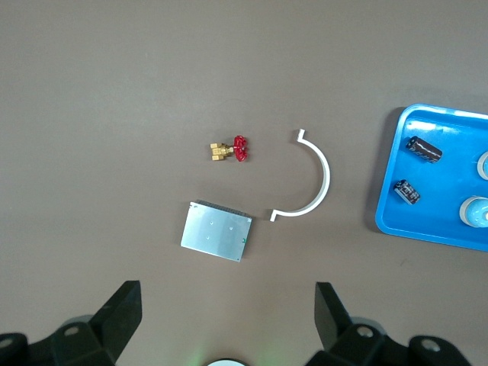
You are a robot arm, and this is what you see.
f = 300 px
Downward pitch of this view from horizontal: 81°
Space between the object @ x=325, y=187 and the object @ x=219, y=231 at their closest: 4.0 cm
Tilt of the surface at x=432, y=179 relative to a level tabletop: 1°
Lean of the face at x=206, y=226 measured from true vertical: 90°
